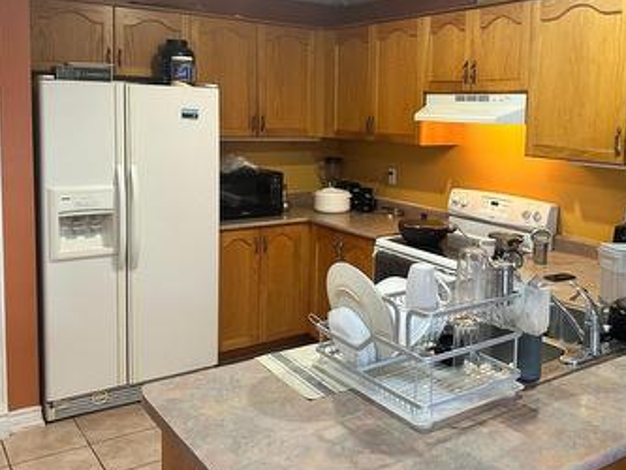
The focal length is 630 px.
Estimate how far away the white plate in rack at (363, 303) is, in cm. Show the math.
Opposite edges: (327, 270), (396, 342)
Physical size ≈ 24.5 cm
Apparent size = sqrt((396 - 327)^2 + (342 - 270)^2) = 100 px
Depth = focal length * physical size / apparent size = 630 * 24.5 / 100 = 154.3 cm
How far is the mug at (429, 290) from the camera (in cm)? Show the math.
Opposite edges: (427, 263), (427, 311)
Physical size ≈ 11.8 cm
Apparent size = 311 - 263 = 48 px
Depth = focal length * physical size / apparent size = 630 * 11.8 / 48 = 154.9 cm
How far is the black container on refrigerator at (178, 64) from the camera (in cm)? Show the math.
Opposite edges: (175, 38), (175, 83)
Physical size ≈ 25.8 cm
Apparent size = 83 - 38 = 45 px
Depth = focal length * physical size / apparent size = 630 * 25.8 / 45 = 361.2 cm
